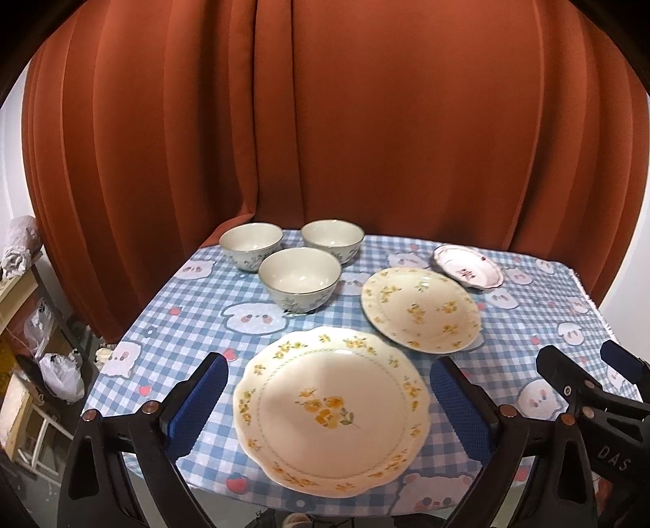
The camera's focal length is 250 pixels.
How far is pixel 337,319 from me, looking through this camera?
Depth: 393 millimetres.
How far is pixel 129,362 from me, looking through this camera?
Depth: 282 millimetres.
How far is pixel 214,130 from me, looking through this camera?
Depth: 498 millimetres.
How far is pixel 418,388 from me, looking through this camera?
Depth: 257 millimetres.
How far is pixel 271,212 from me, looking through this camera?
Depth: 603 millimetres.
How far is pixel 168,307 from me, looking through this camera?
Depth: 389 millimetres.
